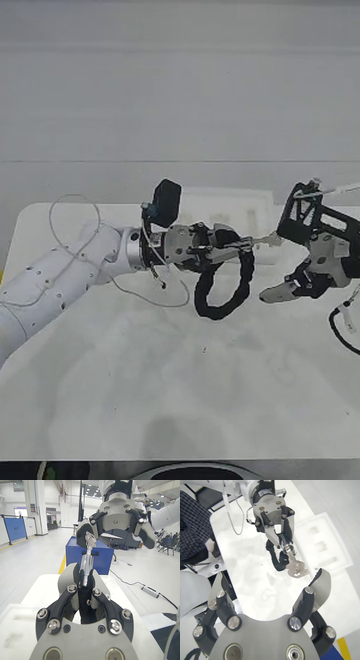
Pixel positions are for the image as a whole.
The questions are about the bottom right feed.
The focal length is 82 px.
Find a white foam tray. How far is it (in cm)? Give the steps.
Pixel: (332, 536)
Edges: (309, 516), (334, 573)
Apparent size = √((334 - 309)² + (573 - 516)²) = 62 px
Physical size ≈ 31.7 cm
Distance from the camera = focal length × physical size / apparent size = 82 × 31.7 / 62 = 41.9 cm
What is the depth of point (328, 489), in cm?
102.7
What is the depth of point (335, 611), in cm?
39.4
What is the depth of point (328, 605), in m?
0.402
